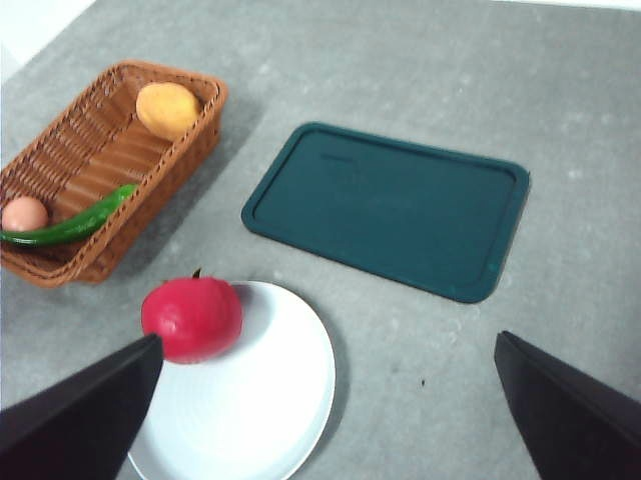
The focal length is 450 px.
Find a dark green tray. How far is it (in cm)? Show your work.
Location: (391, 209)
Edge pixels: (272, 162), (512, 241)
Size in the image = √((512 − 272)² + (241 − 162)²) = 253 px
Physical size ≈ 26.8 cm
Depth = focal length × physical size ÷ size in the image = 450 × 26.8 ÷ 253 = 47.7 cm
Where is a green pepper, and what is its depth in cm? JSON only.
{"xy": [70, 225], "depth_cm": 47.3}
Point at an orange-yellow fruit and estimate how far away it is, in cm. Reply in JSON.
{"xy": [167, 109], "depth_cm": 50.6}
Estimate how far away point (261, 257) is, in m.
0.458
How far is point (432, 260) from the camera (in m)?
0.417
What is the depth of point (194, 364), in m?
0.405
